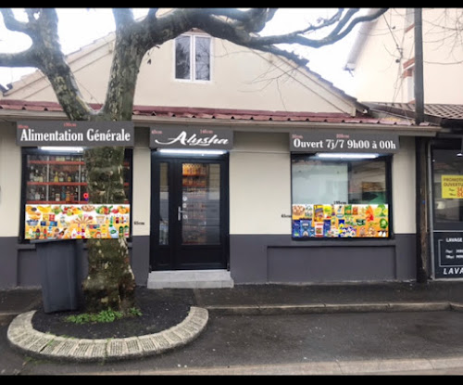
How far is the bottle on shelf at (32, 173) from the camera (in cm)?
694.1
